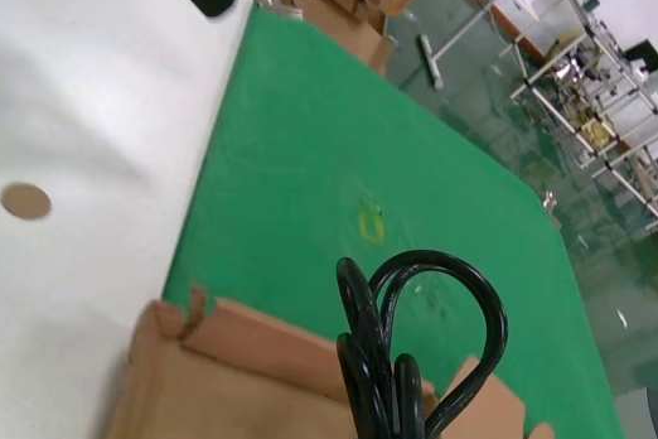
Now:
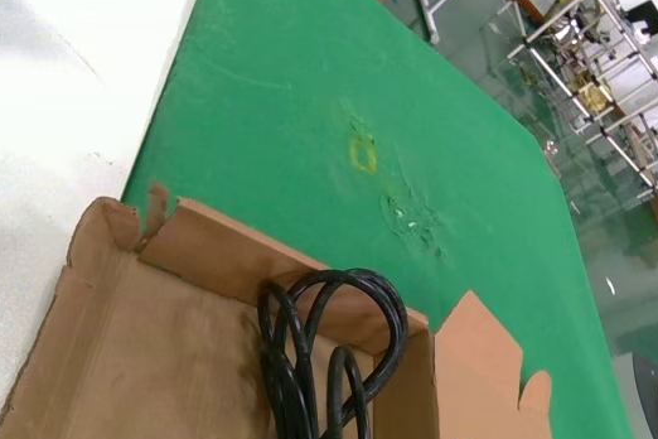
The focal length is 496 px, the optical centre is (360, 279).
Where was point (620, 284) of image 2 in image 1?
[632, 316]
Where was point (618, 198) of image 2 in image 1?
[626, 229]
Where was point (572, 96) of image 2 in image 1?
[576, 132]
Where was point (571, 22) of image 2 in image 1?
[571, 61]
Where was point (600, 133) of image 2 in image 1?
[605, 166]
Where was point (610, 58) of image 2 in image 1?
[612, 94]
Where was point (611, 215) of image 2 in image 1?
[621, 246]
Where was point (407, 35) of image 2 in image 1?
[409, 104]
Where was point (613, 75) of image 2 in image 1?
[615, 110]
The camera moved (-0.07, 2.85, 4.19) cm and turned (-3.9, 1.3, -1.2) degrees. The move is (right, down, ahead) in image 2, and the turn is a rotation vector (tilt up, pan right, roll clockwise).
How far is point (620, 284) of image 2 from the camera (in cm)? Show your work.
Match in image 1: (632, 316)
Lens distortion: small
Corrected for the turn = (632, 316) rotated by (3.9, -1.3, 1.2) degrees = (616, 287)
Parallax in x = 616 - 620 = -4 px, too small to triangulate
Depth by eye: about 342.4 cm
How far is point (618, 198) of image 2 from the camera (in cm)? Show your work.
Match in image 1: (626, 229)
Lens distortion: small
Corrected for the turn = (626, 229) rotated by (3.9, -1.3, 1.2) degrees = (615, 201)
Parallax in x = 615 - 618 = -3 px, too small to triangulate
Depth by eye: about 429.1 cm
